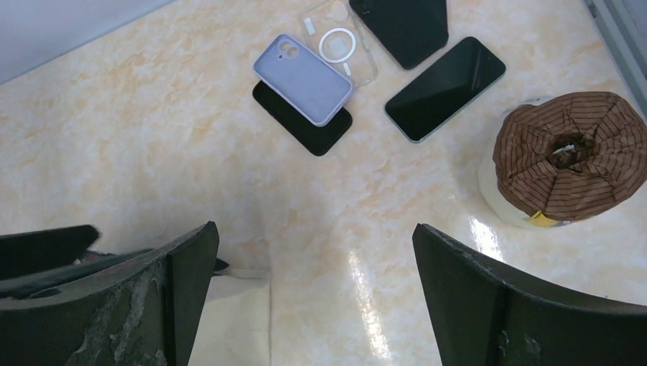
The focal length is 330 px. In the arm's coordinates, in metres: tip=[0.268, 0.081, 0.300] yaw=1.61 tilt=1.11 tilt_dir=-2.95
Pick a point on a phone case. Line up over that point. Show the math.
Phone case: pixel (291, 69)
Going straight down, the gripper lands at: (382, 248)
Error right in the picture ≈ -0.119 m
Error up in the picture ≈ 0.253 m
Picture right, in the arm's axes = (cos(yaw), sin(yaw)) = (cos(1.61), sin(1.61)) = (-0.039, 0.999)
Picture up, in the arm's axes = (-sin(yaw), cos(yaw)) = (-0.999, -0.039)
Move = error right × picture right + error up × picture up = -0.119 × (-0.039, 0.999) + 0.253 × (-0.999, -0.039) = (-0.248, -0.129) m
New position = tip + move = (0.268, 0.081) + (-0.248, -0.129) = (0.020, -0.048) m
Distance to move = √((-0.248)² + (-0.129)²) = 0.280 m
Already lined up (within 0.02 m)? 0.280 ≥ 0.02, so no
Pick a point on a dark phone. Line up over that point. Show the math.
Dark phone: pixel (317, 139)
Going straight down, the gripper lands at: (382, 248)
Error right in the picture ≈ -0.083 m
Error up in the picture ≈ 0.148 m
Picture right, in the arm's axes = (cos(yaw), sin(yaw)) = (cos(1.61), sin(1.61)) = (-0.039, 0.999)
Picture up, in the arm's axes = (-sin(yaw), cos(yaw)) = (-0.999, -0.039)
Move = error right × picture right + error up × picture up = -0.083 × (-0.039, 0.999) + 0.148 × (-0.999, -0.039) = (-0.145, -0.089) m
New position = tip + move = (0.268, 0.081) + (-0.145, -0.089) = (0.123, -0.008) m
Distance to move = √((-0.145)² + (-0.089)²) = 0.170 m
Already lined up (within 0.02 m)? 0.170 ≥ 0.02, so no
